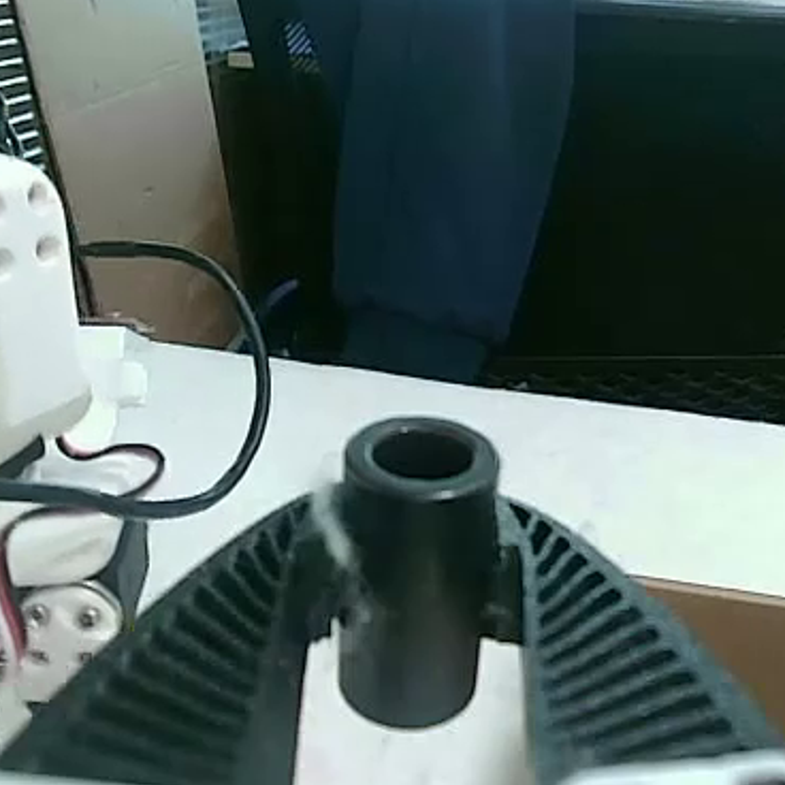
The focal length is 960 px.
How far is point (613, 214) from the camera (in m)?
0.689
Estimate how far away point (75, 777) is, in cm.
7.9
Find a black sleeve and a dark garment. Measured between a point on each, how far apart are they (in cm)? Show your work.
Black sleeve: at (419, 583), depth ≈ 11.9 cm
Dark garment: at (442, 143), depth ≈ 61.1 cm
Gap across the image ≈ 16.4 cm
Depth gap = 61.1 − 11.9 = 49.2 cm
Distance = √(gap across the image² + depth gap²) = √(16.4² + 49.2²) = 51.9 cm
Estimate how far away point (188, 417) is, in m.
0.511
